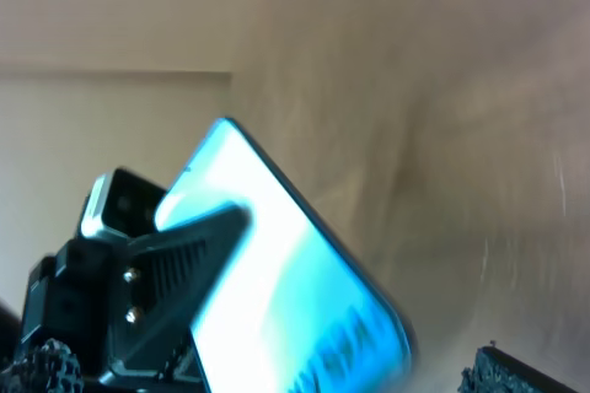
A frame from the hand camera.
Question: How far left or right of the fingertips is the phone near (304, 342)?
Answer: 0.7 cm to the right.

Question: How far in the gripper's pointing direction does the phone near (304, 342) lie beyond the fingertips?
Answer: 2.3 cm.

